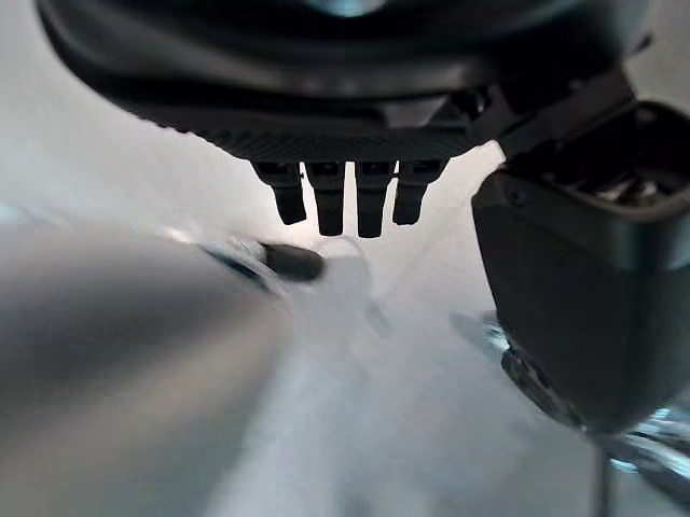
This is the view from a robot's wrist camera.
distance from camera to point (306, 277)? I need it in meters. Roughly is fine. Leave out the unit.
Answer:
0.56
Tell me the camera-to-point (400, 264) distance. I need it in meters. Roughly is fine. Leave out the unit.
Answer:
0.58
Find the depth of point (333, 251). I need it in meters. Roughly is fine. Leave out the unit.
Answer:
0.57
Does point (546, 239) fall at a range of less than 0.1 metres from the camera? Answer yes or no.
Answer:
Yes
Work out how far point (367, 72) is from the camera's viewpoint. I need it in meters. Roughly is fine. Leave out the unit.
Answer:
0.05
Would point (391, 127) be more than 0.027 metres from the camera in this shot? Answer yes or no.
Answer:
Yes
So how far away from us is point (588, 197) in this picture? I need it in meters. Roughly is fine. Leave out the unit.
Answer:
0.05
